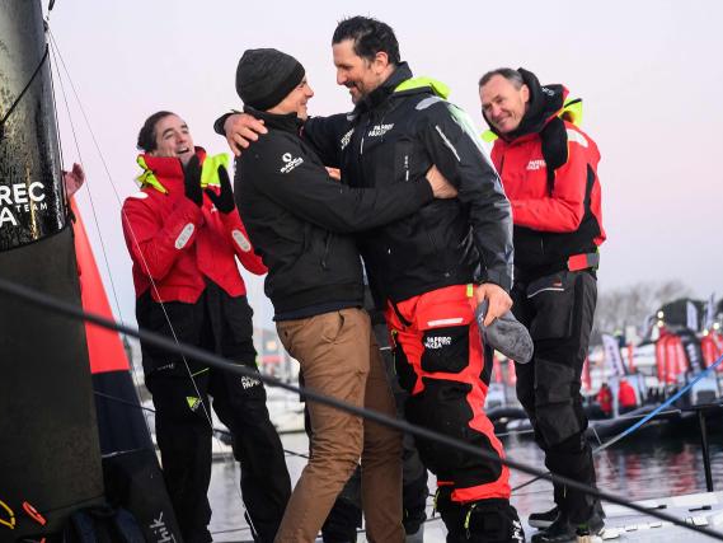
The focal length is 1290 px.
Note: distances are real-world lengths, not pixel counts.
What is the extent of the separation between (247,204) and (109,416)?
6.98ft

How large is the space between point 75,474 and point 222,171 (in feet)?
5.41

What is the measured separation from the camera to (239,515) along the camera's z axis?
58.7 feet

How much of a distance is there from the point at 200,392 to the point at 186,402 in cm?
7

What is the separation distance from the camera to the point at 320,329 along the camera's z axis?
12.8 ft

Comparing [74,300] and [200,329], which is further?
[200,329]

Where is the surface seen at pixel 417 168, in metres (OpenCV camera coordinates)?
(0.17, -0.32, 3.97)

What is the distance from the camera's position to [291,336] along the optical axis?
3.98 meters

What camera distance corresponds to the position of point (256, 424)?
5040mm

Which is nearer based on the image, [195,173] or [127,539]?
[127,539]

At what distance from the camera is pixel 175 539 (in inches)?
167

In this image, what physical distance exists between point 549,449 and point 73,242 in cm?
200

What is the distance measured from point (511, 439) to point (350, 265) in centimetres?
4571

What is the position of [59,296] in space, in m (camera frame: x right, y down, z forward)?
(-0.95, 0.08, 4.03)

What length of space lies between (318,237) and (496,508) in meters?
0.98

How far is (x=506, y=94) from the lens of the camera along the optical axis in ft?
16.8

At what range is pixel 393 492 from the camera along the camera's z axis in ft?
13.3

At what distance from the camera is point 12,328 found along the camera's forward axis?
392 centimetres

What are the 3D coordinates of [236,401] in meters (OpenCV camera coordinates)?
(-0.49, 0.51, 5.04)

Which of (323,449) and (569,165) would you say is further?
(569,165)

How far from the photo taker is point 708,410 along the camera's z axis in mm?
5966
